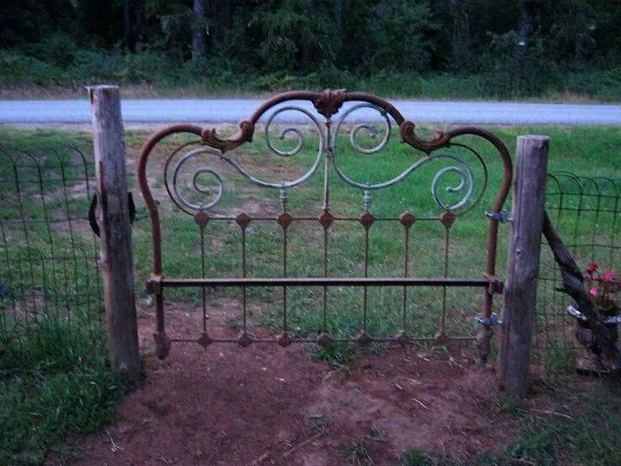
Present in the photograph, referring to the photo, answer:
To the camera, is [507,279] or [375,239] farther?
[375,239]

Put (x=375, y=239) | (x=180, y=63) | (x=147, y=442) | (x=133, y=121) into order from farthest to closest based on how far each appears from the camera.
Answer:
(x=180, y=63) > (x=133, y=121) > (x=375, y=239) > (x=147, y=442)

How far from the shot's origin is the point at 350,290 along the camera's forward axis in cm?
587

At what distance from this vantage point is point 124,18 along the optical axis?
92.2ft

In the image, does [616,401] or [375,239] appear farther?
[375,239]

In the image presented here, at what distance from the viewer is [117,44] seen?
82.5 ft

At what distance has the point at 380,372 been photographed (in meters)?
4.54

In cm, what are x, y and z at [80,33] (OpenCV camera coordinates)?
(-801, -695, 2717)

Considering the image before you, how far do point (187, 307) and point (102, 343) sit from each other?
0.98 metres

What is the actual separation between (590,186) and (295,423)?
6.66 metres

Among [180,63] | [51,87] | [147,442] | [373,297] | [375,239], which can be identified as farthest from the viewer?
[180,63]

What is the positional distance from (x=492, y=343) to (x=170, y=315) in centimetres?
215

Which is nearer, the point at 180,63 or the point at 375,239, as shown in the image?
the point at 375,239

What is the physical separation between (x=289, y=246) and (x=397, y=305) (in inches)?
63.0

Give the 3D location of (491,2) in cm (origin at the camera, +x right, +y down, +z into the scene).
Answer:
(652, -831, 2808)

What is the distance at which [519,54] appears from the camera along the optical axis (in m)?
23.2

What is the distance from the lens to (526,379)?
167 inches

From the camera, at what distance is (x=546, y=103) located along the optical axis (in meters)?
18.1

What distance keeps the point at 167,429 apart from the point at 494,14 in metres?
27.5

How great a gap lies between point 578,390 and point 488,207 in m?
4.23

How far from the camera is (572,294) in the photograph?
4293 millimetres

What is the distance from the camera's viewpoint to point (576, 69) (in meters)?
25.4

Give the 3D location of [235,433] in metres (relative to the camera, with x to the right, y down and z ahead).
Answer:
(-0.38, 1.02, 3.99)
